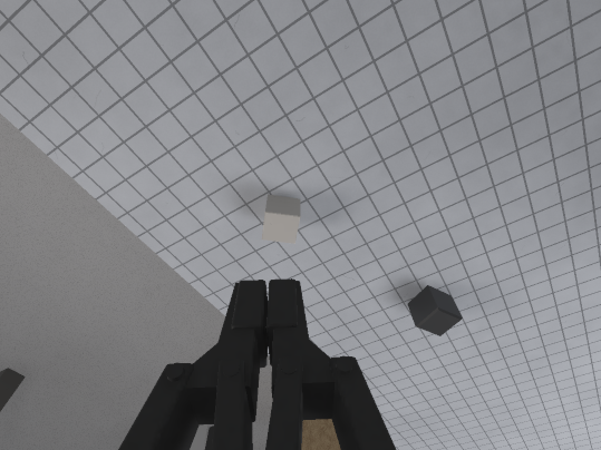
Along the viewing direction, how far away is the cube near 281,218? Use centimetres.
Its depth is about 21.3 centimetres.
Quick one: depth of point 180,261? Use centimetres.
Roughly 26.4 centimetres from the viewpoint.
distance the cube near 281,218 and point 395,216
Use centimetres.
8.7 centimetres
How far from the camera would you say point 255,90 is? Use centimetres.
18.9 centimetres or so.
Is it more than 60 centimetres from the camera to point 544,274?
no
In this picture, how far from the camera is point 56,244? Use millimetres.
It's roughly 1196 millimetres from the lens.
